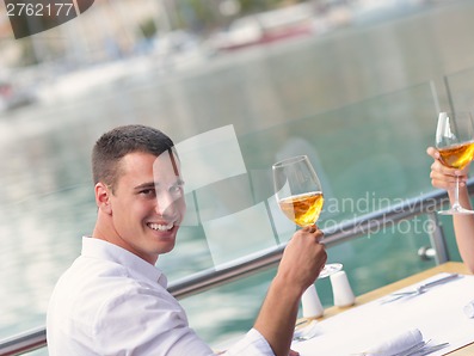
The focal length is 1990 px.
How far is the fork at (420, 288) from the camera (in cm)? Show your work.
Endpoints: (382, 303), (458, 274)
Real size: about 16.6 cm
Size in pixels = sqrt((458 - 382)^2 + (303 - 274)^2) = 81 px
Depth = focal length * real size / size in pixels = 1990 * 16.6 / 81 = 407.8 cm
